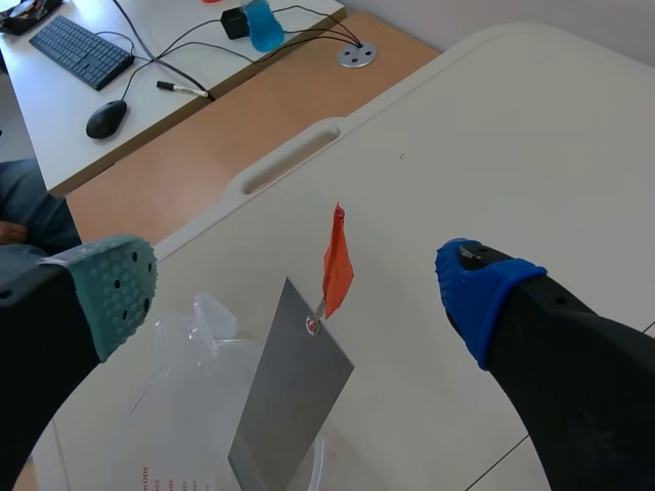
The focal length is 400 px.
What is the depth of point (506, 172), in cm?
30.5
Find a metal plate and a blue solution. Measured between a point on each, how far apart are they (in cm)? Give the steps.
Metal plate: pixel (351, 56), depth ≈ 75.5 cm
Blue solution: pixel (267, 35), depth ≈ 79.3 cm
Gap in the image plane ≈ 17.7 cm
Depth gap = 79.3 − 75.5 = 3.8 cm
Distance = √(gap in the image plane² + depth gap²) = √(17.7² + 3.8²) = 18.1 cm
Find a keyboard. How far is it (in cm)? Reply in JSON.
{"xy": [80, 51], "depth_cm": 94.1}
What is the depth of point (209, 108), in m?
0.77
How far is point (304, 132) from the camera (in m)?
0.38
